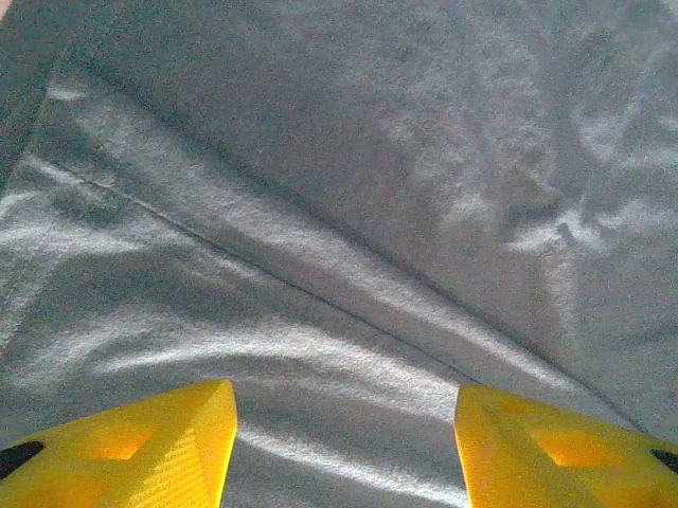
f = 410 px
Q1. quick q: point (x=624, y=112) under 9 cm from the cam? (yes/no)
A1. No

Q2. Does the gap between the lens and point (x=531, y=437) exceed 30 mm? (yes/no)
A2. Yes

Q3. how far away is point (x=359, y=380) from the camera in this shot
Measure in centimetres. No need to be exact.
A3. 17 cm

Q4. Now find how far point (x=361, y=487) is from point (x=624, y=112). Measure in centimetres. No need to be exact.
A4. 22 cm

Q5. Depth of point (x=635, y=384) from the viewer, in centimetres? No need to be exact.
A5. 23 cm

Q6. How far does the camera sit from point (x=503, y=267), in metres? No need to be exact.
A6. 0.19 m

